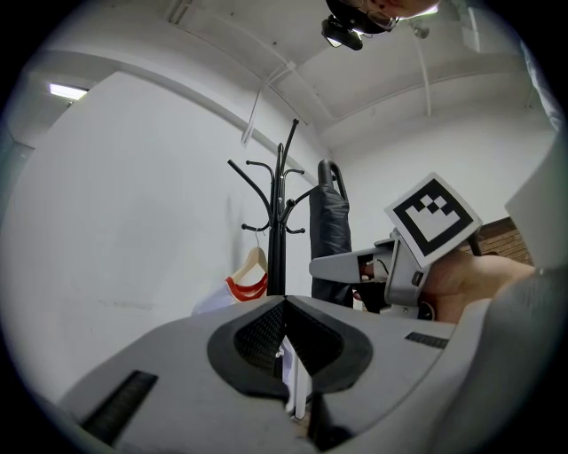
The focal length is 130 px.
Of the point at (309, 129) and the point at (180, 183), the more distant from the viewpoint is the point at (309, 129).
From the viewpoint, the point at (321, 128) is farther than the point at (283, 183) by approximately 141.8 centimeters.
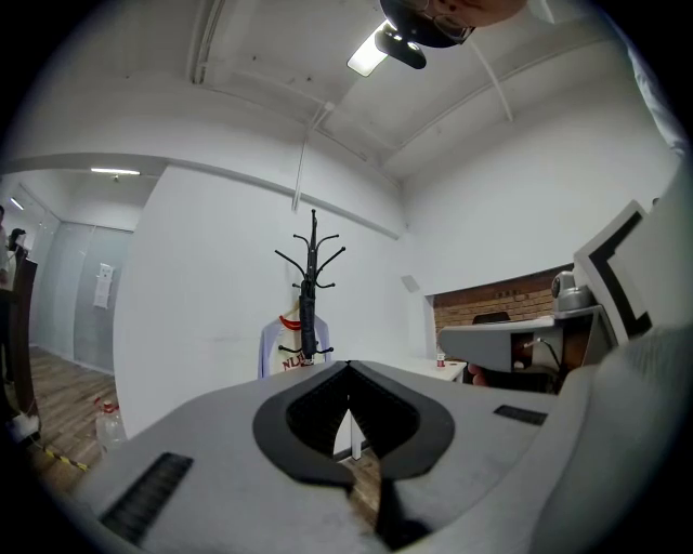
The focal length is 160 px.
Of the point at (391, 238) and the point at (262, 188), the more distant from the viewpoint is the point at (391, 238).
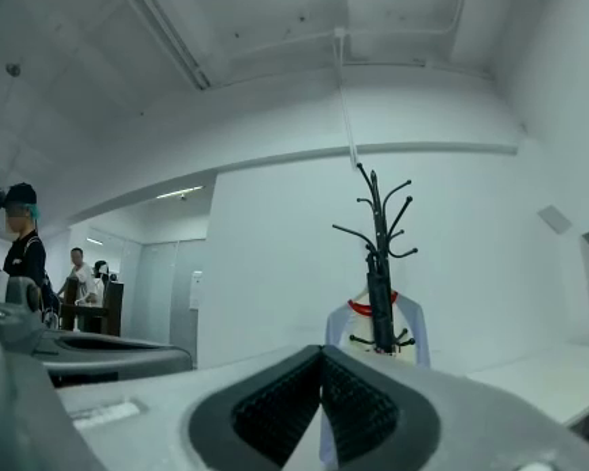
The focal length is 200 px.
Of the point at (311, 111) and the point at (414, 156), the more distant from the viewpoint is the point at (311, 111).
